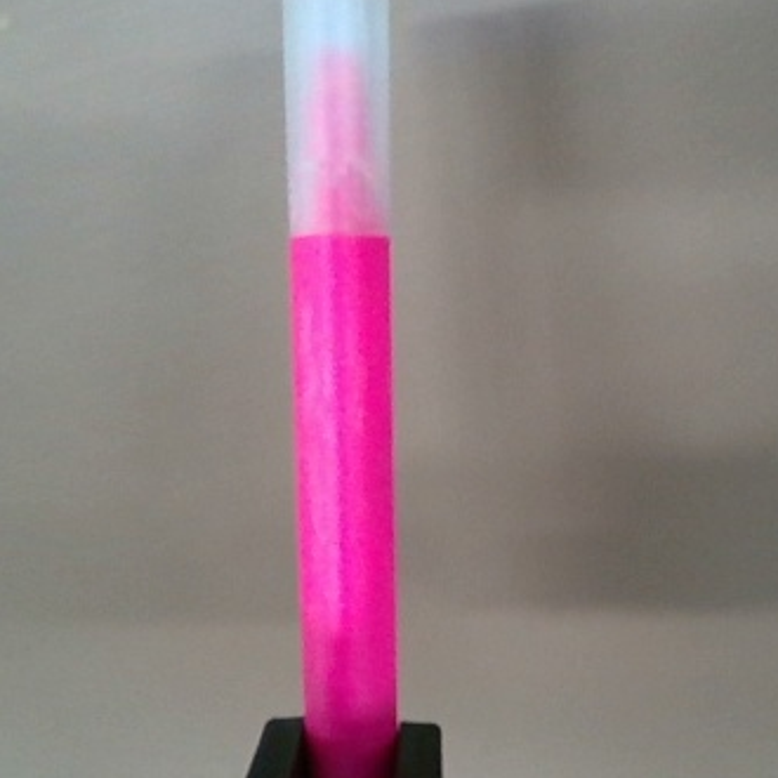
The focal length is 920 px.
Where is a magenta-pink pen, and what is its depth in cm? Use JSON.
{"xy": [335, 12], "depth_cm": 12.6}
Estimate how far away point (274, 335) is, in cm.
21.1
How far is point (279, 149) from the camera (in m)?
0.191
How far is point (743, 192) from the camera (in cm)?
18.0
